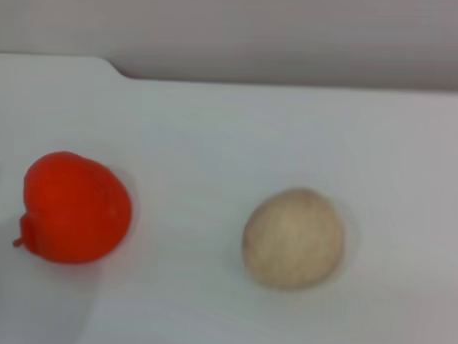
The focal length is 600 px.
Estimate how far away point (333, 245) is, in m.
0.332
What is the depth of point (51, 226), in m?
0.395
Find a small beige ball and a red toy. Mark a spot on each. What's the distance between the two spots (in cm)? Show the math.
Small beige ball: at (294, 233), depth ≈ 32.8 cm
Red toy: at (76, 218), depth ≈ 39.5 cm
Offset in the image plane ≈ 12.8 cm
Depth offset = 39.5 − 32.8 = 6.7 cm
Straight-line distance = √(offset in the image plane² + depth offset²) = √(12.8² + 6.7²) = 14.4 cm
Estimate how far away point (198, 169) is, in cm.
43.5
